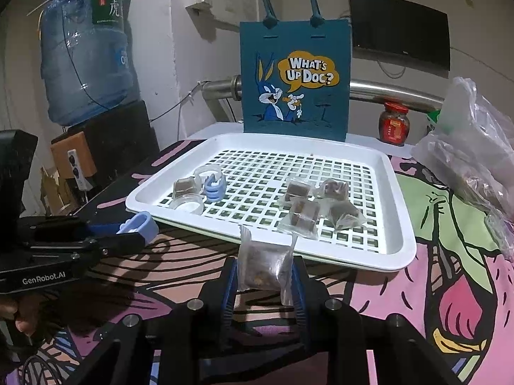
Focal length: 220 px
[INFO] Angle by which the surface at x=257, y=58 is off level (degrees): 88
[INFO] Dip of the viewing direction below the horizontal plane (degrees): 32
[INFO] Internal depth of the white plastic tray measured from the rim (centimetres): 2.7
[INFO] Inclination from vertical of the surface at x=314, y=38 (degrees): 5
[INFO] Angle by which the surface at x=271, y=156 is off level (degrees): 2
